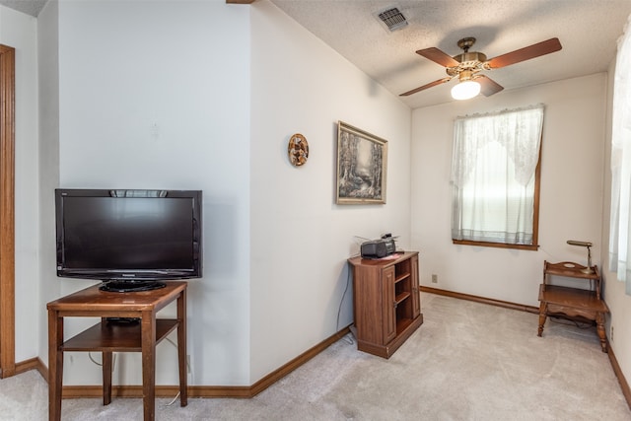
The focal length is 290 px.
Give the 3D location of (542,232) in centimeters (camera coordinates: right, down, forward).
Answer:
(263, 25, 339)

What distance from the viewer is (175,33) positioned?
1885 millimetres

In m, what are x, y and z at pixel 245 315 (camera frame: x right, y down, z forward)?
(-0.46, 0.69, 1.94)

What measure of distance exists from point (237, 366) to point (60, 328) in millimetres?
995

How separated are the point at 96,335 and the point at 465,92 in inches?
118

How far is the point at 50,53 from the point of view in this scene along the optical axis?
197 cm

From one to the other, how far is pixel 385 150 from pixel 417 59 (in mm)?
1007

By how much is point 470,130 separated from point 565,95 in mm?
965

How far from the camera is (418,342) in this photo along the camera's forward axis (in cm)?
272

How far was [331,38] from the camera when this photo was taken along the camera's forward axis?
8.21ft

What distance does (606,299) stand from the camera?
2.70 meters

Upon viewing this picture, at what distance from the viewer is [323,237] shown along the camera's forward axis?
8.52 ft

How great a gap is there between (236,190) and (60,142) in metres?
1.14

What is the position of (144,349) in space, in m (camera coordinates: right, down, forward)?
(-0.82, 0.67, 1.41)

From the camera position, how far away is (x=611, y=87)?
9.07 ft

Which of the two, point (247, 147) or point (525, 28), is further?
point (525, 28)

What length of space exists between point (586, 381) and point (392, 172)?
2597 millimetres

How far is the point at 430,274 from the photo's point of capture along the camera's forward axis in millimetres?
4199

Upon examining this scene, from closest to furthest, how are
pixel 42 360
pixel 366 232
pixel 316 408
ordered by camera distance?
pixel 316 408 < pixel 42 360 < pixel 366 232

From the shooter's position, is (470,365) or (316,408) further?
(470,365)

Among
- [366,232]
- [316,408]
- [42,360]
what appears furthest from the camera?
[366,232]

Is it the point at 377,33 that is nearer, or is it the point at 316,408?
the point at 316,408

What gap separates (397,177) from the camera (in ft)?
12.9
